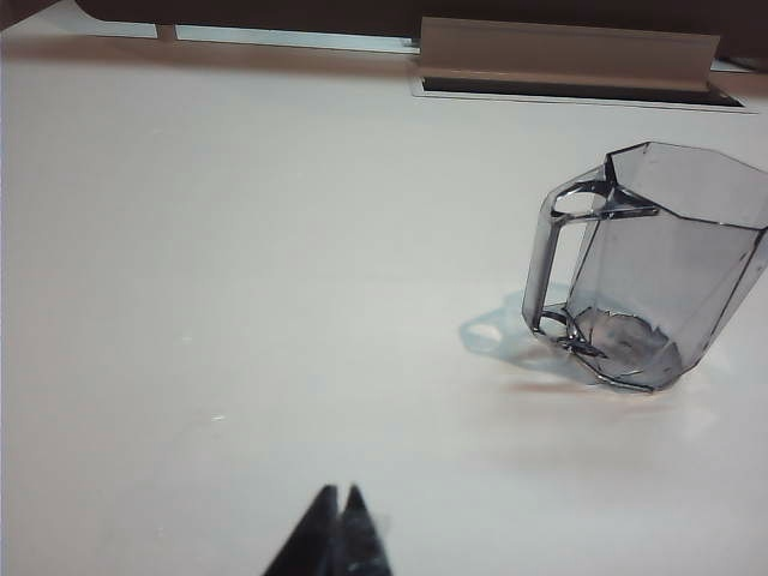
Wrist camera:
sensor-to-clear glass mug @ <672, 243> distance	222 mm
